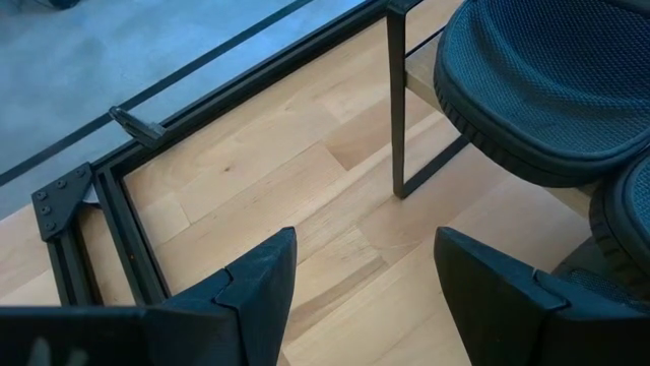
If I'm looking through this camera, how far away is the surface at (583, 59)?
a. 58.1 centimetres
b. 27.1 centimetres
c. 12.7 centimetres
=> c
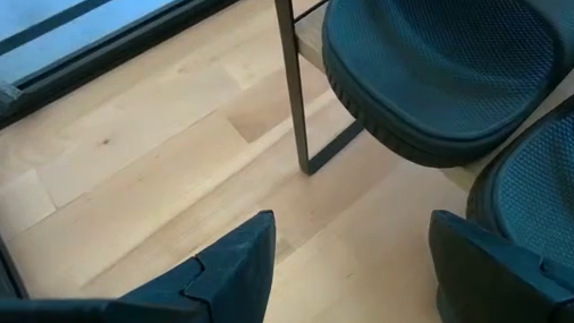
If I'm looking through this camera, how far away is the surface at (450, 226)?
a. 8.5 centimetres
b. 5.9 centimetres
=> a
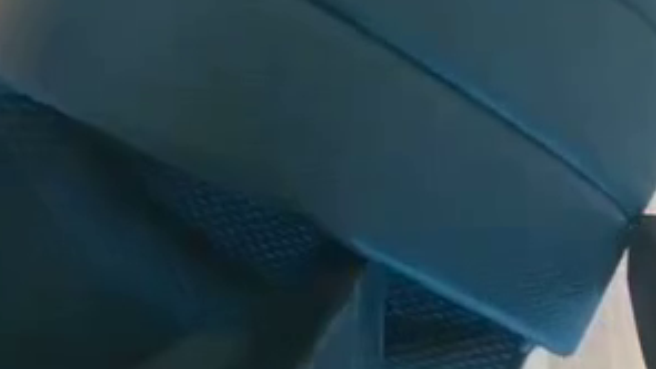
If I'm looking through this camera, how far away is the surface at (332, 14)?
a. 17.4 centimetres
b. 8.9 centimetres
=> b
